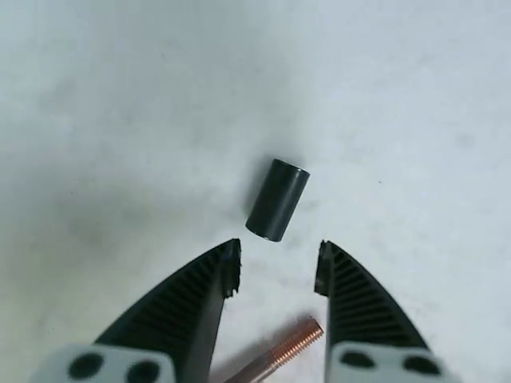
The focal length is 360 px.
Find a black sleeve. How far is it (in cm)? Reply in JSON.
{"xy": [278, 199], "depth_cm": 14.9}
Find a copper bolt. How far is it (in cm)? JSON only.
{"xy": [279, 356], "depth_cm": 16.9}
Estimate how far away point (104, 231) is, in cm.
16.3
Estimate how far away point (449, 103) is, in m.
0.16
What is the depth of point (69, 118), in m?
0.16
